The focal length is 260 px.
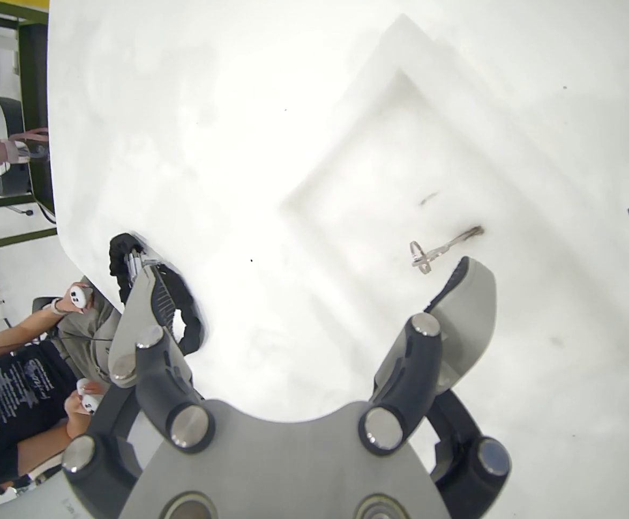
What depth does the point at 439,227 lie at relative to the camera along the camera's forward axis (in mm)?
188

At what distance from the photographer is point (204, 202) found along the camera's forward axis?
299mm

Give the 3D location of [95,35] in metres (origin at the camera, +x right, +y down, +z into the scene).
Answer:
(-0.304, -0.313, 0.298)

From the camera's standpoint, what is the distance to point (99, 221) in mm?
428

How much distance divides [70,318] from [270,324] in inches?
35.71

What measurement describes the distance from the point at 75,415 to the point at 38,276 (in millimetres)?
3029

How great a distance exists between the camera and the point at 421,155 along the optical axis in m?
0.185

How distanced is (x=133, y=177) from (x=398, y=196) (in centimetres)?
37.0

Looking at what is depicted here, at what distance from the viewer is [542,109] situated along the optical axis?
151 millimetres

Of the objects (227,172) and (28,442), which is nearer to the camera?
(227,172)

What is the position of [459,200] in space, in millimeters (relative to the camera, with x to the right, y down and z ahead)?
(100, -40, 179)

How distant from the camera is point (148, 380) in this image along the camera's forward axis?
7.0 centimetres

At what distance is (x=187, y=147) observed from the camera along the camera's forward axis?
11.21 inches

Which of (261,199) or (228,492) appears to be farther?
(261,199)

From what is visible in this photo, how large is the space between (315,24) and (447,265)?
0.213 metres

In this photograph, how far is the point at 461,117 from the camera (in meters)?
0.170

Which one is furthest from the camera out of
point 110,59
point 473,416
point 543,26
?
point 110,59
